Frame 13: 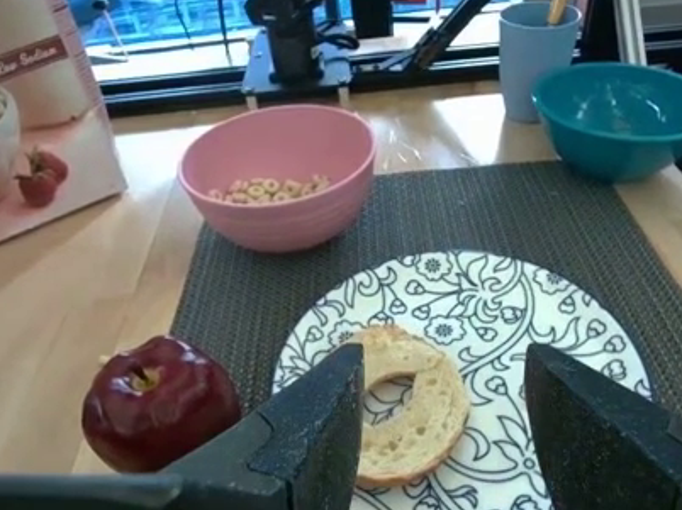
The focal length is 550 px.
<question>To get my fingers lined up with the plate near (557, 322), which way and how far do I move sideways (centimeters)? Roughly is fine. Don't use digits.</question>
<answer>ten centimetres to the right</answer>
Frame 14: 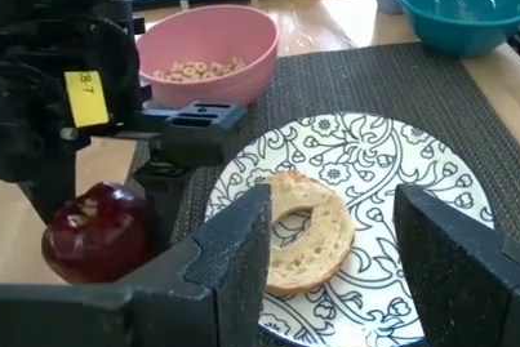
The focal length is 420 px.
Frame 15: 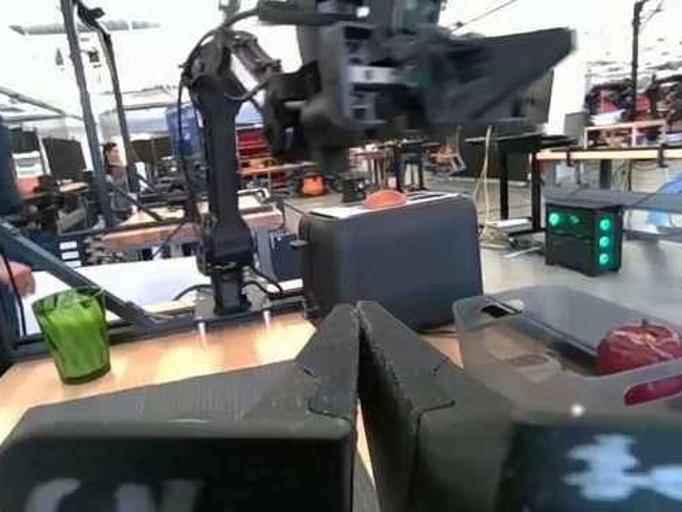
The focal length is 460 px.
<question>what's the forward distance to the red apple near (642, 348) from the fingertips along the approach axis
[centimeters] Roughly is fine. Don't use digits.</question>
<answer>twenty-two centimetres</answer>
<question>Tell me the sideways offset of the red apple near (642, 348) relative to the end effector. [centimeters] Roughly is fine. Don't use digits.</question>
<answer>twenty-six centimetres to the right</answer>
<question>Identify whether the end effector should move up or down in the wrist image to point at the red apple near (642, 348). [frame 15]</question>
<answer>down</answer>
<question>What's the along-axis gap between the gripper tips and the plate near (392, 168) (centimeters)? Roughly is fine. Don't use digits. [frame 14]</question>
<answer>twenty-three centimetres</answer>
